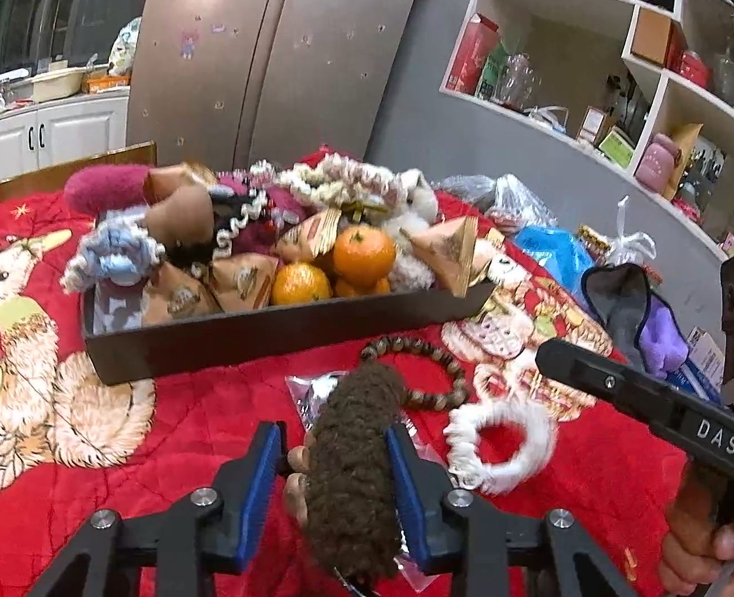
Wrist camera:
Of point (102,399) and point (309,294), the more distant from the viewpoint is point (309,294).
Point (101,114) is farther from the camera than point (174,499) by 87.3 cm.
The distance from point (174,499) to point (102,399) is 7.1 cm.
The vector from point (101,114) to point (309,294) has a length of 154.4 cm.
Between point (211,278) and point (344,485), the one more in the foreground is point (344,485).
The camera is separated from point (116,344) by 13.6 cm.
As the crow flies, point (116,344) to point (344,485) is 12.9 cm.
